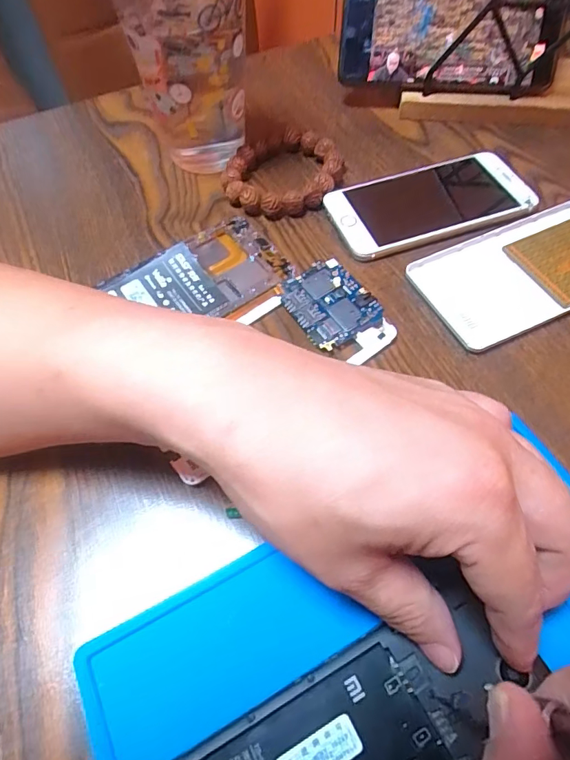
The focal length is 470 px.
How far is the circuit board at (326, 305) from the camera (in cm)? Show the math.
Edges: (303, 272), (355, 339)
True size across the view ≈ 5.0 cm
Size in the image = sqrt((355 - 303)^2 + (339 - 272)^2) = 85 px
Depth = focal length * true size / size in the image = 470 * 5.0 / 85 = 27.6 cm
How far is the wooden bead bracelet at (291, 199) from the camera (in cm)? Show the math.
Edges: (222, 174), (344, 174)
True size across the view ≈ 8.7 cm
Size in the image = 344 - 222 = 122 px
Depth = focal length * true size / size in the image = 470 * 8.7 / 122 = 33.5 cm
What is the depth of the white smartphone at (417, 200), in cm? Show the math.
Edges: (335, 230), (522, 179)
True size across the view ≈ 13.2 cm
Size in the image = sqrt((522 - 335)^2 + (230 - 179)^2) = 194 px
Depth = focal length * true size / size in the image = 470 * 13.2 / 194 = 32.0 cm
